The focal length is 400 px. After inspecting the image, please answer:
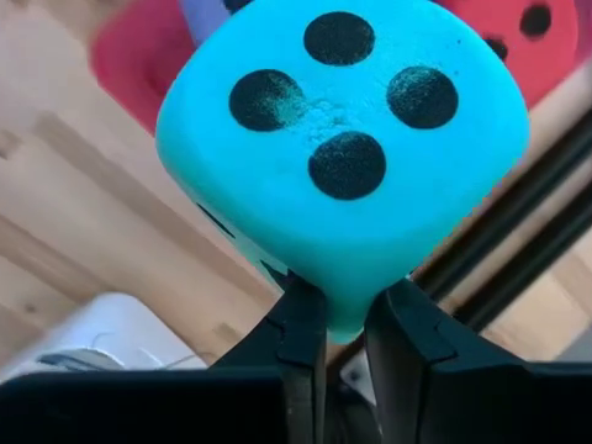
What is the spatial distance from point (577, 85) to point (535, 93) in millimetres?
122

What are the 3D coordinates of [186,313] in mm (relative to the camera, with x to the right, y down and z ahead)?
(-83, 70, 312)

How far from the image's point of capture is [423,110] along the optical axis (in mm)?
92

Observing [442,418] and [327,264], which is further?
[327,264]

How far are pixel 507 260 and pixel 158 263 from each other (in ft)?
0.929

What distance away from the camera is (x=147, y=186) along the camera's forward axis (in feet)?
0.917

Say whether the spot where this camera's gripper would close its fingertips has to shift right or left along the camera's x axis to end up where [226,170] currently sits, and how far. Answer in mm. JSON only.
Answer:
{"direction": "left", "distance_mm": 31}

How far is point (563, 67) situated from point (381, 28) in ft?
0.608

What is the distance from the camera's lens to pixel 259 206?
90 mm

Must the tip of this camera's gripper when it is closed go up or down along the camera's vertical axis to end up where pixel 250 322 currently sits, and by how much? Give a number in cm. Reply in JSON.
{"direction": "down", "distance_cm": 6.2}

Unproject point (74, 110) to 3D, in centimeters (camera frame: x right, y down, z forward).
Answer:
(-14.0, -7.1, 25.9)

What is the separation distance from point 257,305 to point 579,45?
281 millimetres

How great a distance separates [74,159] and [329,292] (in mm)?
240

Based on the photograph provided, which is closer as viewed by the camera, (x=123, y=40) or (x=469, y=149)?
(x=469, y=149)

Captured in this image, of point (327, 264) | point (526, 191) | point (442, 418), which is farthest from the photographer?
point (526, 191)

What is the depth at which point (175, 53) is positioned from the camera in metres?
0.203

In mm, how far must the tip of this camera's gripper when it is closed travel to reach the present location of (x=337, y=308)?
16

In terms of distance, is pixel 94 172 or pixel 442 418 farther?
pixel 94 172

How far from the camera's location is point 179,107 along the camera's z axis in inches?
3.80

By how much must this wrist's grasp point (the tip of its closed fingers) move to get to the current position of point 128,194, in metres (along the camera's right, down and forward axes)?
(-0.129, -0.037, 0.170)

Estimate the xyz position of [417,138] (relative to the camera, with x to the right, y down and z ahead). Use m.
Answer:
(0.028, -0.019, 0.091)

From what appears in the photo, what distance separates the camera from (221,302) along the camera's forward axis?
31.3 cm

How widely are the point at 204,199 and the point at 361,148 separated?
0.038m

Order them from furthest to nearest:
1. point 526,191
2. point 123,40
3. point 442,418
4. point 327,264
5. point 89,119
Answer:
point 526,191
point 89,119
point 123,40
point 327,264
point 442,418

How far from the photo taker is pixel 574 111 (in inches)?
12.23

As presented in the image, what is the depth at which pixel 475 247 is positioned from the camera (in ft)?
1.038

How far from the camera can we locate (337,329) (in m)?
0.099
